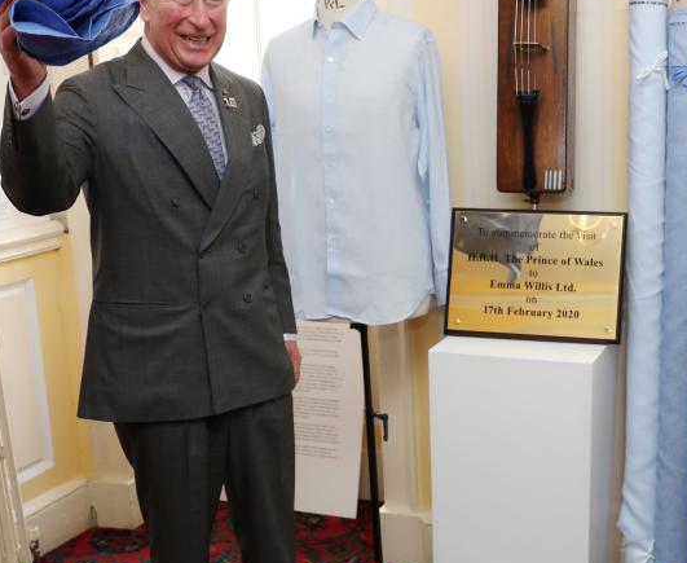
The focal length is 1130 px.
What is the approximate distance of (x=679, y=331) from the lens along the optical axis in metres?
2.72

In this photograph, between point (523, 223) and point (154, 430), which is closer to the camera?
point (154, 430)

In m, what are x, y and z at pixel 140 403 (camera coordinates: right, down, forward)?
(-0.41, 0.25, 2.32)

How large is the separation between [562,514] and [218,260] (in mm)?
1016

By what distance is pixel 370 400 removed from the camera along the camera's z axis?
305 centimetres

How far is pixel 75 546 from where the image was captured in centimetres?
366

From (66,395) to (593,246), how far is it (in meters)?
1.88

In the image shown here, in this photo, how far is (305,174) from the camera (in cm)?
289

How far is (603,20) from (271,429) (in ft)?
4.36

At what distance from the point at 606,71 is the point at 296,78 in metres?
0.79

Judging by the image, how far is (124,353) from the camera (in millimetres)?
2316

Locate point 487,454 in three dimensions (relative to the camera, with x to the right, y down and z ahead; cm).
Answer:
(34, 41, 269)

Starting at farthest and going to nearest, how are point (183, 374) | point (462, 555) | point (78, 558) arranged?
point (78, 558)
point (462, 555)
point (183, 374)

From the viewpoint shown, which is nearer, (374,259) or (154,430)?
(154,430)

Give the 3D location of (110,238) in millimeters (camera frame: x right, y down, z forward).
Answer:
(-473, -86, 2313)

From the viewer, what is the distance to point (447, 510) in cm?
275

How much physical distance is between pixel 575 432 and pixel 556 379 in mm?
129

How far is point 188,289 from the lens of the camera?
2319mm

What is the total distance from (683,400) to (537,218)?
57cm

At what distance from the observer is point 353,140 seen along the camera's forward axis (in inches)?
111

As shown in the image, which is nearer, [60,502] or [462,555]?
[462,555]

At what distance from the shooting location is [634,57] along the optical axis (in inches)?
105

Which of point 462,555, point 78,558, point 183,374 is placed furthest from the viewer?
point 78,558
